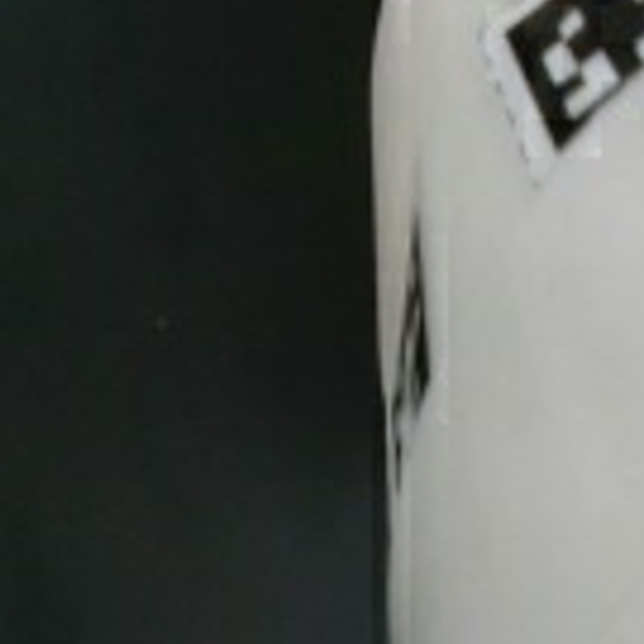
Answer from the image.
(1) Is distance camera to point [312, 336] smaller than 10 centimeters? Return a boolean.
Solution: False
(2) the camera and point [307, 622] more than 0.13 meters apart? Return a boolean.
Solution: True
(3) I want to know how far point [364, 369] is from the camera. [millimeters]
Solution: Around 182 millimeters
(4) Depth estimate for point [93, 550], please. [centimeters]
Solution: Around 17.4 centimeters
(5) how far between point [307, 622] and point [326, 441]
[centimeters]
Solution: Around 2.5 centimeters
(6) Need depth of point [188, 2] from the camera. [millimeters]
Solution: Around 180 millimeters
